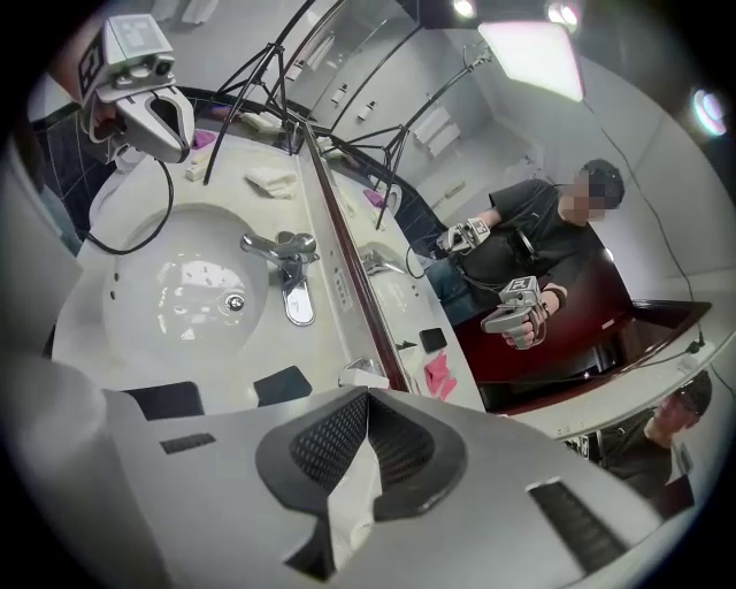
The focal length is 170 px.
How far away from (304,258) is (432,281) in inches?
29.89

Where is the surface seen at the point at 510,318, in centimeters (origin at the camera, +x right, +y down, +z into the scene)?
(28.2, 4.0, 29.0)

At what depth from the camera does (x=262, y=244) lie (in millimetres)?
285

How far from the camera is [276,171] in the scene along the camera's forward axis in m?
0.45

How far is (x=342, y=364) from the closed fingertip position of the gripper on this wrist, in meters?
0.28

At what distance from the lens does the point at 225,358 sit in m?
0.23

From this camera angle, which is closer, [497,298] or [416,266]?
[497,298]

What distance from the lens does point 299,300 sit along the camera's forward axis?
1.229 ft

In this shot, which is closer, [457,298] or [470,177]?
[457,298]

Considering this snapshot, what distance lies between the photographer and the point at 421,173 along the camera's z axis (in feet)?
5.25

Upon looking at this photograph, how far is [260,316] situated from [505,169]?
2.05m

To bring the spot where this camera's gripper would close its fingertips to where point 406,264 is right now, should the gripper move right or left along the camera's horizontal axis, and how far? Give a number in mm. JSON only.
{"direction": "right", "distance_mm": 185}

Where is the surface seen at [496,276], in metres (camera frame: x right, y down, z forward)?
(0.574, -0.098, 0.681)

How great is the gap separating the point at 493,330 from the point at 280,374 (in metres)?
0.42

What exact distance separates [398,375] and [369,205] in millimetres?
905

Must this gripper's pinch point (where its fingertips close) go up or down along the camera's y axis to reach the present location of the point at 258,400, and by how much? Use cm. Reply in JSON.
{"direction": "down", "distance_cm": 11.8}

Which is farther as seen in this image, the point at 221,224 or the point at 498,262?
the point at 498,262

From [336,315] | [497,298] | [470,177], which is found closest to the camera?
[336,315]

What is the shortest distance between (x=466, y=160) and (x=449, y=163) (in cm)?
18.8

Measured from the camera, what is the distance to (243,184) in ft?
1.37

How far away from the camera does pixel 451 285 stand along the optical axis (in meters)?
0.85

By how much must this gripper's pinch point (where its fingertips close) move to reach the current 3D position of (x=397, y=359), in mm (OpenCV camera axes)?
(55, 54, 184)

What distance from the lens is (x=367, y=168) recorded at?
1406 millimetres

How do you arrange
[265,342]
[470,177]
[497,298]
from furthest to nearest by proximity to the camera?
[470,177], [497,298], [265,342]

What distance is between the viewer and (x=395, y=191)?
4.989 feet

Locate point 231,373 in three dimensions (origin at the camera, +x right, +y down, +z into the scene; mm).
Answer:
(-228, 124, 227)

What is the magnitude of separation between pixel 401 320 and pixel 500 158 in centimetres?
184.2
